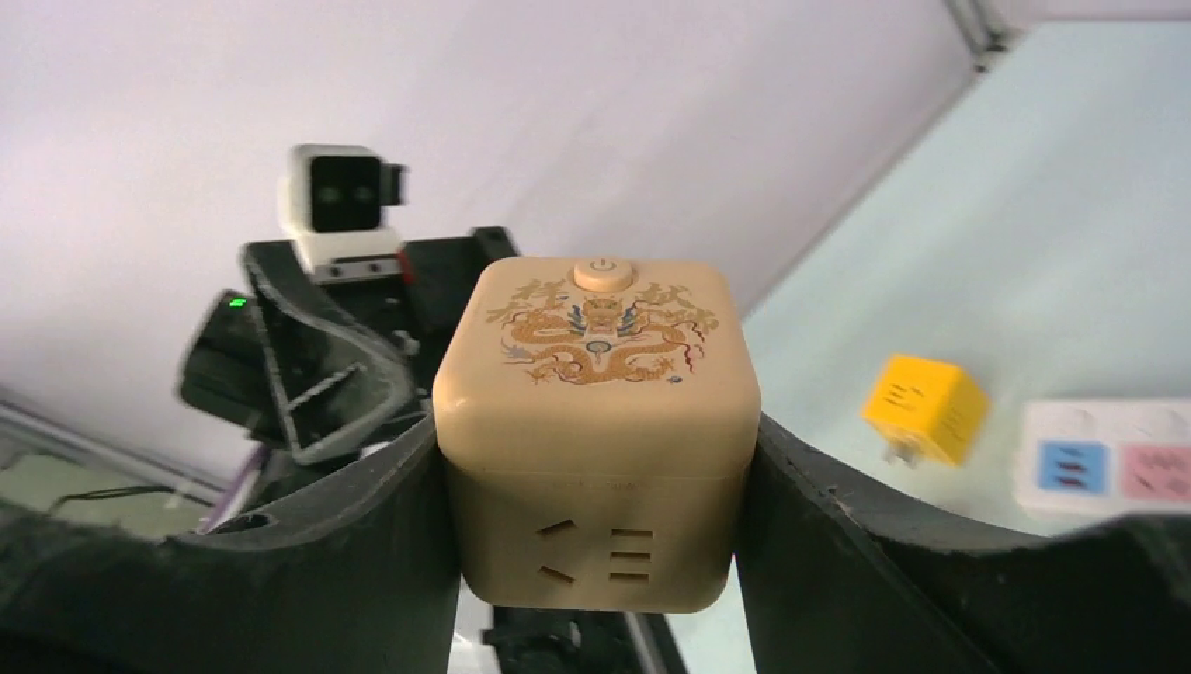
1. Please state how far the beige square plug at x=597, y=392 has to travel left/right, up/down and forward/back, in directions relative to the camera, to get to the white power strip at x=1106, y=448.
a) left 31.2 centimeters, then up 5.9 centimeters, then forward 27.0 centimeters
b) right 31.2 centimeters, then up 5.9 centimeters, then forward 27.0 centimeters
c) left 31.2 centimeters, then down 5.9 centimeters, then forward 27.0 centimeters
d) right 31.2 centimeters, then down 5.9 centimeters, then forward 27.0 centimeters
d
2. Is the width of the beige square plug greater than 4 centimeters?
a) No
b) Yes
b
